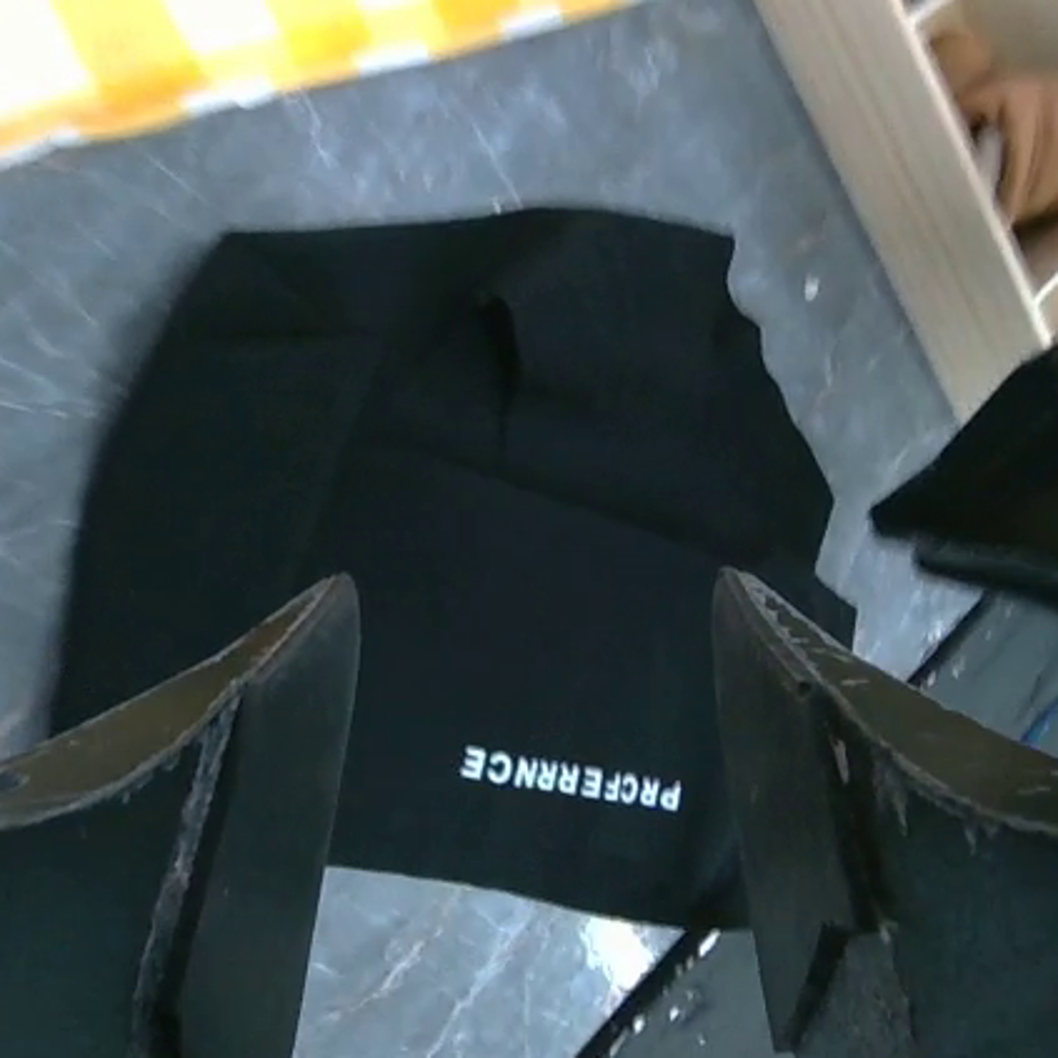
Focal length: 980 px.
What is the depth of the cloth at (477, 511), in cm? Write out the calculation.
True size ≈ 19.6 cm
Edge pixels: (409, 874), (534, 210)
Size in the image = √((534 − 409)² + (874 − 210)²) = 676 px
Depth = focal length × true size / size in the image = 980 × 19.6 / 676 = 28.4 cm
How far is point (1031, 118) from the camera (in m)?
0.338
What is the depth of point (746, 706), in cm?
12.1
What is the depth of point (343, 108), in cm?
27.2
